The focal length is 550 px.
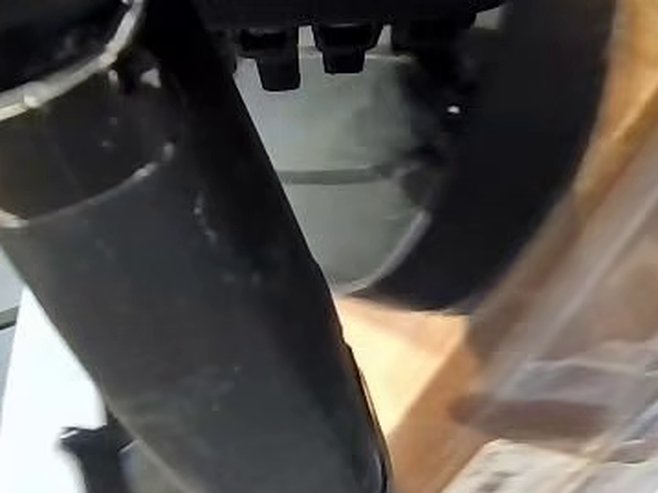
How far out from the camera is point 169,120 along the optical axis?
5.2cm

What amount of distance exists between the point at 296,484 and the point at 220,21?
6.7cm

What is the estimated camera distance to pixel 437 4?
6.8cm

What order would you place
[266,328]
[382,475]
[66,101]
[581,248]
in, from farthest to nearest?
[581,248]
[382,475]
[266,328]
[66,101]

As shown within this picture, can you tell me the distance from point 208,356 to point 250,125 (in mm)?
28

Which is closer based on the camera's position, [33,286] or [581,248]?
[33,286]

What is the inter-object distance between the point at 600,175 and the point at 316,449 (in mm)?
99

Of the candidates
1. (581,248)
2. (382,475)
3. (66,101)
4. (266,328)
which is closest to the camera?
(66,101)

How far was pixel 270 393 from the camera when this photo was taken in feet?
0.237

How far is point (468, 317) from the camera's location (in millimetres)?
157

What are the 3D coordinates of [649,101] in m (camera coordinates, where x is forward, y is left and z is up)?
(0.128, -0.071, 0.033)

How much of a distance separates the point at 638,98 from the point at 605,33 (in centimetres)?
1.6

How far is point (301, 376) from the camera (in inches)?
2.89

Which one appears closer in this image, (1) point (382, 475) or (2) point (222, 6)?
(2) point (222, 6)

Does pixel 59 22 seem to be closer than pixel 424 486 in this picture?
Yes

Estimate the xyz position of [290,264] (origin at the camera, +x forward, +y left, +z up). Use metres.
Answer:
(0.069, 0.005, -0.002)

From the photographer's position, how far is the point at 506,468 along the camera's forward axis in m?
0.203

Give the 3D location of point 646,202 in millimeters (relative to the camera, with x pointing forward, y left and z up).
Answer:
(146, -80, 11)

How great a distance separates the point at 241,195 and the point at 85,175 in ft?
0.055

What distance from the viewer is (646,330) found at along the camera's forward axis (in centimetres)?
17.9

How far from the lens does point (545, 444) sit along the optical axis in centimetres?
20.2

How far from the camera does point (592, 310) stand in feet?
0.543

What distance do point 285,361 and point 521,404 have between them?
135 millimetres
